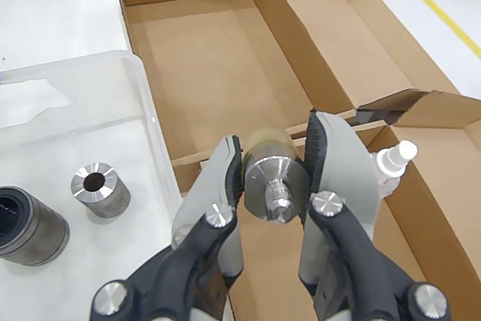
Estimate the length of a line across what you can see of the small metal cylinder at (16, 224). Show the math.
Physical span ≈ 5.5 cm
Opposite edges: (6, 259), (26, 192)
Span in the image = √((26 − 6)² + (259 − 192)²) = 70 px
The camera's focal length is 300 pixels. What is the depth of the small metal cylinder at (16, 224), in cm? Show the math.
Distance from the camera = focal length × physical span ÷ span in the image = 300 × 5.5 ÷ 70 = 23.6 cm
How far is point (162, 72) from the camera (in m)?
0.394
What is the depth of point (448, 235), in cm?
28.7
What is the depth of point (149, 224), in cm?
30.2
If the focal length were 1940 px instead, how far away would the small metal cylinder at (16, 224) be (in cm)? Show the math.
Distance from the camera = focal length × physical span ÷ span in the image = 1940 × 5.5 ÷ 70 = 152.4 cm
